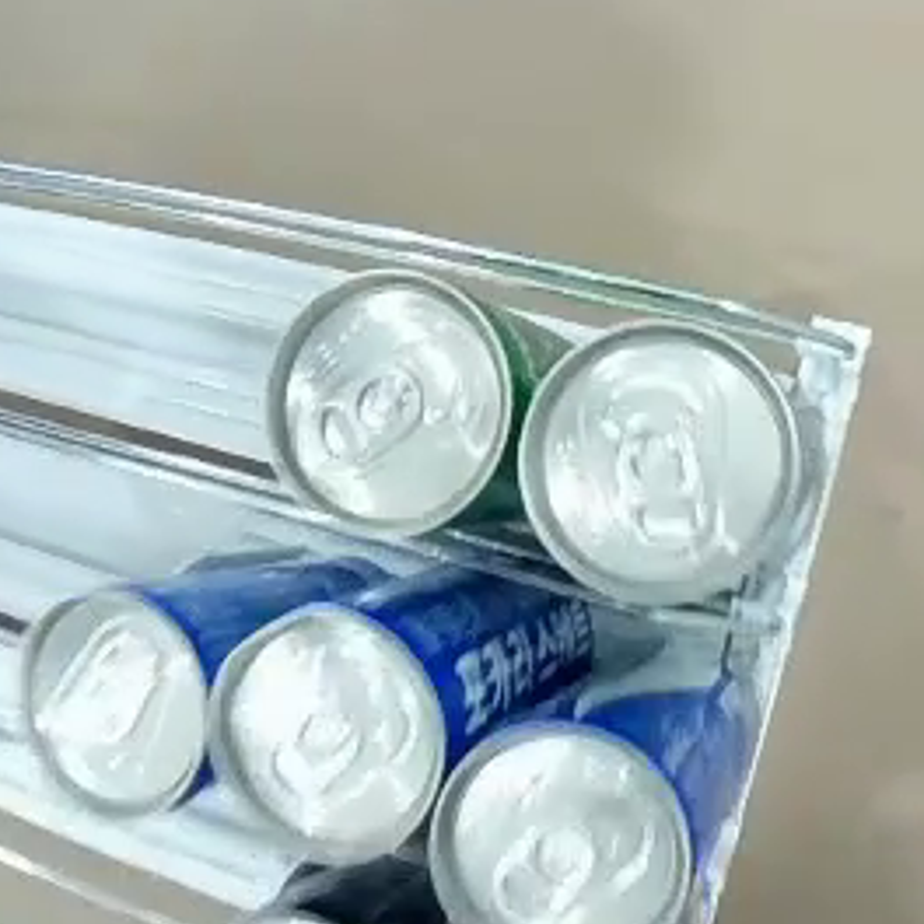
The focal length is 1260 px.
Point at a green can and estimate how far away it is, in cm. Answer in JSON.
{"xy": [404, 383], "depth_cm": 23.7}
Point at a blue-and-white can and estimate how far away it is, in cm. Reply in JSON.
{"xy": [348, 712], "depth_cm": 24.5}
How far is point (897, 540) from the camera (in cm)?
36.3
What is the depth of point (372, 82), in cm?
37.3
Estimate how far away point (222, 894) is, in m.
0.41
